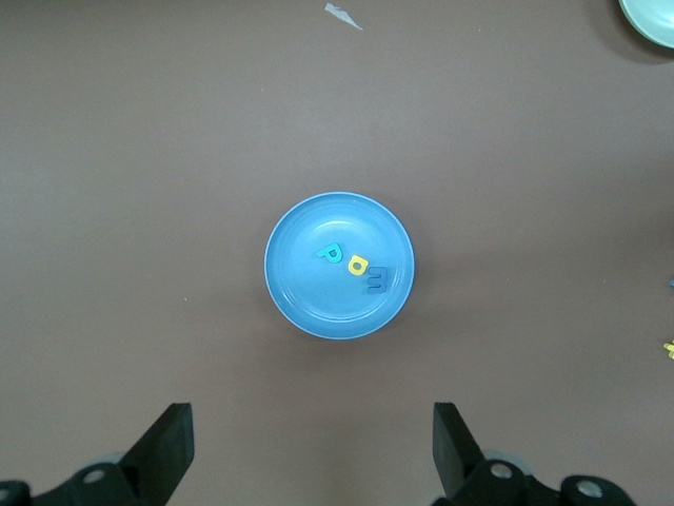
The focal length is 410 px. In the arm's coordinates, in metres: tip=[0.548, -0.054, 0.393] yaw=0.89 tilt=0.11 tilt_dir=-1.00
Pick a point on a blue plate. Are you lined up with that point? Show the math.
Blue plate: pixel (340, 255)
Where the gripper would land: (342, 248)
Gap right in the image ≈ -0.002 m
Gap up in the image ≈ -0.009 m
Image right, in the arm's axes = (cos(yaw), sin(yaw)) = (cos(0.89), sin(0.89)) = (0.629, 0.777)
Image up, in the arm's axes = (-sin(yaw), cos(yaw)) = (-0.777, 0.629)
Move = gap right * image right + gap up * image up = -0.002 * (0.629, 0.777) + (-0.009) * (-0.777, 0.629) = (0.006, -0.007) m
Target = tip + move = (0.548, -0.054) + (0.006, -0.007) = (0.554, -0.061) m
Length of the move = sqrt(0.006^2 + (-0.007)^2) = 0.009 m
Lined up (within 0.02 m)? 0.009 < 0.02, so yes
